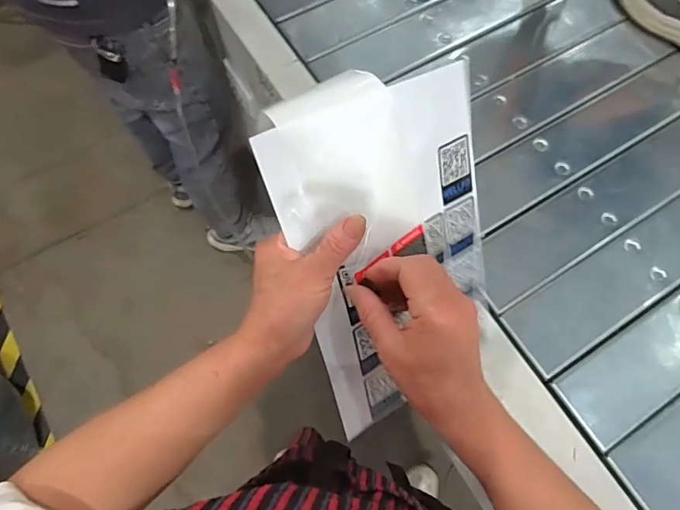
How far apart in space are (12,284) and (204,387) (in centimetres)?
139.8

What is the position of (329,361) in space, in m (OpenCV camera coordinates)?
(-0.008, 0.080, 0.347)

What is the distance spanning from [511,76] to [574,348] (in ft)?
1.486

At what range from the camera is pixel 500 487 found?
288 millimetres

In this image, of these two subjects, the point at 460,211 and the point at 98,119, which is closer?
the point at 460,211

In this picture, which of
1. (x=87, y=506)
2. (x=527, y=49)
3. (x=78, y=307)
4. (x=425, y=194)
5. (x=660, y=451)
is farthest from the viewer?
(x=78, y=307)

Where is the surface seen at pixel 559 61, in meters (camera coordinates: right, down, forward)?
(0.376, -0.331, 0.788)

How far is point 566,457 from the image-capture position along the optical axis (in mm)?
552

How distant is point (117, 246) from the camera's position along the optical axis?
141.3 centimetres

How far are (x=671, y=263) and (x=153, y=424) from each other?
70.1 centimetres

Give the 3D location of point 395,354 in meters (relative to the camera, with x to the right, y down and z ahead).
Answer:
(0.036, 0.064, 0.297)

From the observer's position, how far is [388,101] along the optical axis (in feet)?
1.027

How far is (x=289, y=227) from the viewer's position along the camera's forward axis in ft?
1.029

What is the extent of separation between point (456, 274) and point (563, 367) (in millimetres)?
298

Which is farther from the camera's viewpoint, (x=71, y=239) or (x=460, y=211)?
(x=71, y=239)

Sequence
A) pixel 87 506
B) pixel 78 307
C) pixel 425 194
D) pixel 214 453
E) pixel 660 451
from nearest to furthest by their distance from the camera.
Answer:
pixel 87 506, pixel 425 194, pixel 660 451, pixel 214 453, pixel 78 307

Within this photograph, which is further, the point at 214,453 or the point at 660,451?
the point at 214,453

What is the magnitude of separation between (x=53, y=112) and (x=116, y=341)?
0.805m

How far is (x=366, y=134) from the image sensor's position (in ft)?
1.036

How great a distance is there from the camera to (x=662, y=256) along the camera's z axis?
0.662m

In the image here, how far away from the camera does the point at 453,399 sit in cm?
28.0

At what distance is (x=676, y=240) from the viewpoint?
67.4cm

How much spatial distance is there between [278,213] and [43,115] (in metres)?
1.670
